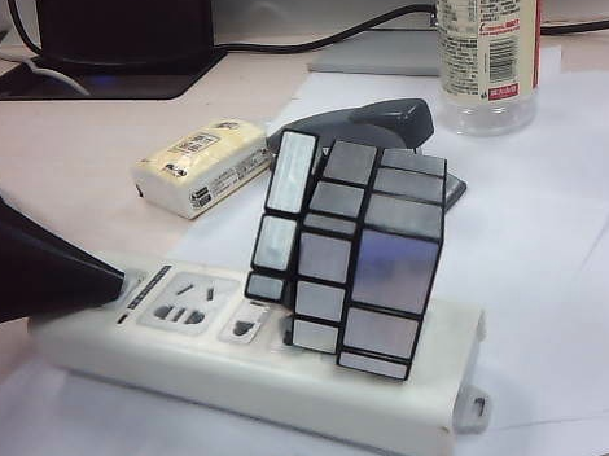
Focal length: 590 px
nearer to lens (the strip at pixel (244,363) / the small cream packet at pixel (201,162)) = strip
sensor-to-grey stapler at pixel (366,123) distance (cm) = 33.4
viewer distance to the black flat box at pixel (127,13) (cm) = 62.3
